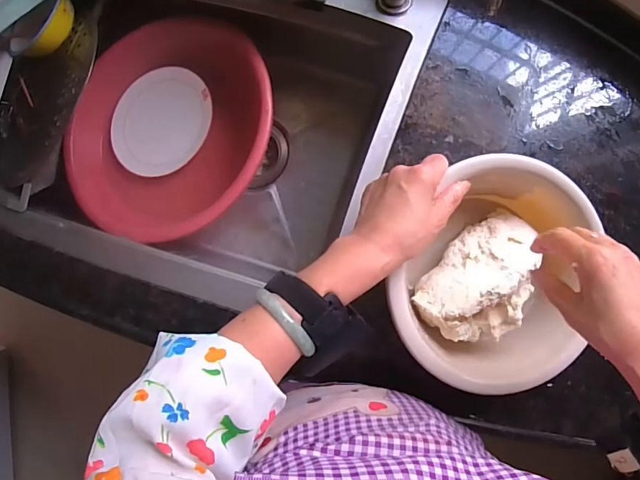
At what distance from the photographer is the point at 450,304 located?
1.349 feet

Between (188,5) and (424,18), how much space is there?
1.024 ft

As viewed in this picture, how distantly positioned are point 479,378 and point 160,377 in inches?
11.39

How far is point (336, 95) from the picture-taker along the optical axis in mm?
707

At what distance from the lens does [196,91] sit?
659 mm

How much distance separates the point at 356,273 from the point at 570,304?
16.4 cm

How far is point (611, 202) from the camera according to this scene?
1.602 ft

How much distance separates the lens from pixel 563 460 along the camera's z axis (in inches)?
18.88

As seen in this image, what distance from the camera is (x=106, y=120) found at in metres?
0.654

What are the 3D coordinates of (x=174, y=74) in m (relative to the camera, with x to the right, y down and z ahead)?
(-0.245, -0.264, 0.654)

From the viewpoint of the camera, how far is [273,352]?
1.012 ft

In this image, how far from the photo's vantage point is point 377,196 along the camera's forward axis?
0.378m

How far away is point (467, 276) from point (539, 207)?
115mm

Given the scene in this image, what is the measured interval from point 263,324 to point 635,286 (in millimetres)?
266

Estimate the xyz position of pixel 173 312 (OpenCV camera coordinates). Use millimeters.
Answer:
(-173, 77, 490)

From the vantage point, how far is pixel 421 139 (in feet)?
1.595

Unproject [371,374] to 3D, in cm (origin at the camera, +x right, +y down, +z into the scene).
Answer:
(6.1, 16.4, 52.2)
